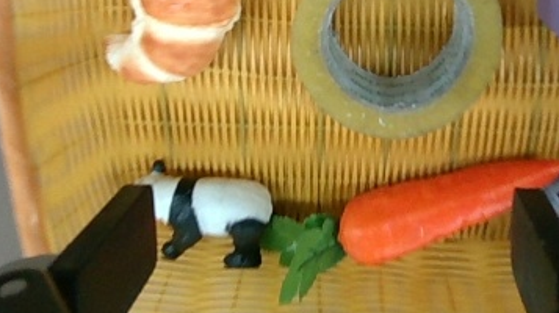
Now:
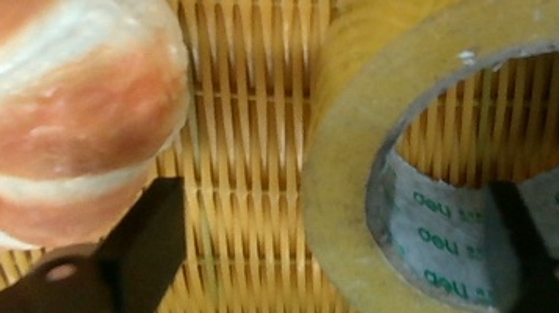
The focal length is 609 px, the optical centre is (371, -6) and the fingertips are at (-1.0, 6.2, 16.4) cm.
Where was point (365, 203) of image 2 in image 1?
[320, 43]
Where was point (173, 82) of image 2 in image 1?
out of view
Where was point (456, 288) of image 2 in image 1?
[366, 98]
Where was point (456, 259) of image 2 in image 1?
[369, 92]
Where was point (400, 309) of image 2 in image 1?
[338, 104]
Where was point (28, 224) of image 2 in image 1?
[168, 54]
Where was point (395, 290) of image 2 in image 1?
[335, 93]
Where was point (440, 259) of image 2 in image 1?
[360, 89]
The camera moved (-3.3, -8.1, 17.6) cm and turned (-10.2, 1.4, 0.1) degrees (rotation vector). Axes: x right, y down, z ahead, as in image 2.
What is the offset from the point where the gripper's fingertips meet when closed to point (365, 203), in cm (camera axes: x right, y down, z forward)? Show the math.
Same point in image 1: (320, 43)
Lens distortion: small
With the camera's turn undone = (320, 43) rotated by (10.2, -1.4, -0.1) degrees = (305, -66)
Shift in y = -66 − 203 = -269 px
Pixels from centre = -66 − (-6) = -60 px
Depth = (focal length × move down − pixels from centre × move ahead) / shift = (609 × (-8.1) − (-60) × 17.6) / (-269) = (-4932.9 − (-1056)) / (-269) = -3876.9 / (-269) = 14.4 cm
Right of the camera = (x − centre x) × depth / focal length = (365 − 371) × 14.4 / 609 = -0.1 cm
Down from the camera = (y − centre y) × depth / focal length = (203 − (-6)) × 14.4 / 609 = 4.9 cm
From the fingertips = (right, down, depth) − fingertips = (-0.1, 4.9, 14.4) − (-1.0, 6.2, 16.4) = (0.9, -1.3, -2.0) cm
Between the fingers? maybe
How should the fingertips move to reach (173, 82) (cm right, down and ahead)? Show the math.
Same point in image 1: out of view, so can't triangulate
Estimated depth ≈ 14.6 cm
Right of the camera = (x − centre x) × depth / focal length = (173 − 371) × 14.6 / 609 = -4.7 cm
Down from the camera = (y − centre y) × depth / focal length = (82 − (-6)) × 14.6 / 609 = 2.1 cm
From the fingertips = (right, down, depth) − fingertips = (-4.7, 2.1, 14.6) − (-1.0, 6.2, 16.4) = (-3.7, -4.1, -1.8) cm
Between the fingers? no
